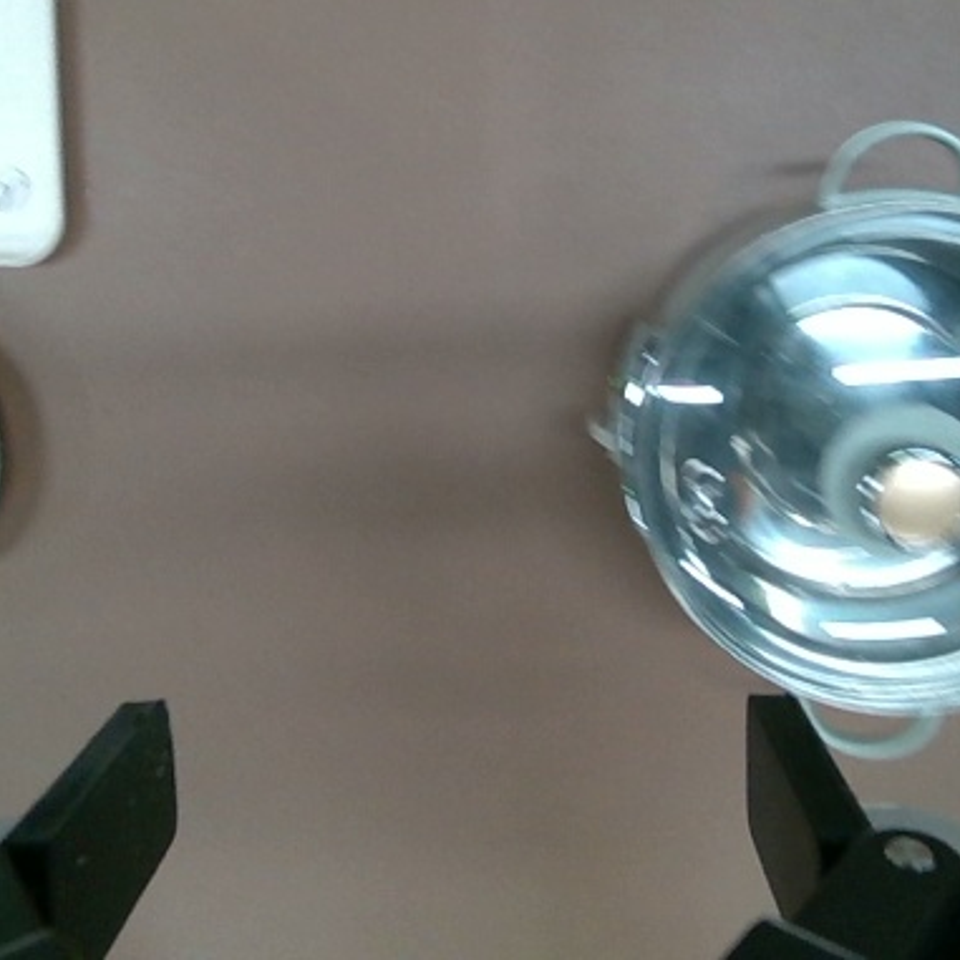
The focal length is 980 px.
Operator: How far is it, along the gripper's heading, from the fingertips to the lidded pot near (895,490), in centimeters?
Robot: 25.6
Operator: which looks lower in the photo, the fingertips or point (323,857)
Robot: point (323,857)
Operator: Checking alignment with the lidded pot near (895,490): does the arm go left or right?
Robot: right
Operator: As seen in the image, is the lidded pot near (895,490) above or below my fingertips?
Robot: above
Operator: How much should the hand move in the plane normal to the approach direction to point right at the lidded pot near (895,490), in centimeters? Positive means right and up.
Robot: [17.4, -2.7]
